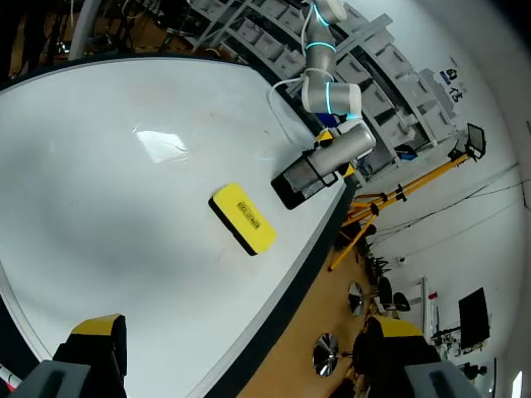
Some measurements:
Operator: If you measured the yellow magnetic eraser at column 231, row 204 with a tape, what would you get along its longest side? Round it.
Robot: 0.11 metres
Operator: What depth would a depth sensor at the camera report for the yellow magnetic eraser at column 231, row 204? Round it.
Robot: 0.31 metres
